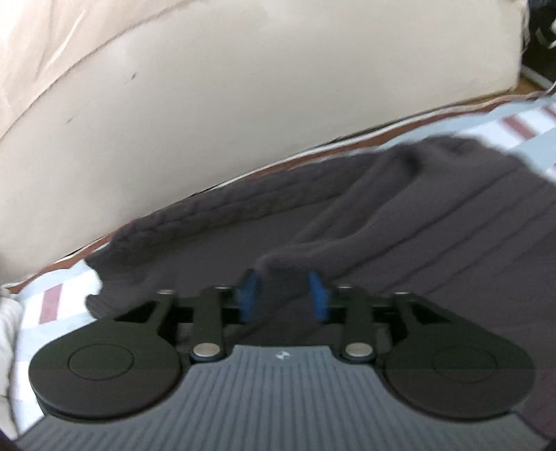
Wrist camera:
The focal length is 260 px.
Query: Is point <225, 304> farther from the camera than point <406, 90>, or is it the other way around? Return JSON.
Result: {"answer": "point <406, 90>"}
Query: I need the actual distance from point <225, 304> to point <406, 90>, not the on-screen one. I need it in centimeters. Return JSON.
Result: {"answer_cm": 38.3}
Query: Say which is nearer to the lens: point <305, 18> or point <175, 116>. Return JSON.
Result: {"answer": "point <305, 18>"}
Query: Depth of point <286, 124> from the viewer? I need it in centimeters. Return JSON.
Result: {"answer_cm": 32.8}
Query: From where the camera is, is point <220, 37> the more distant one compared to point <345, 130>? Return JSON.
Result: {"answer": false}
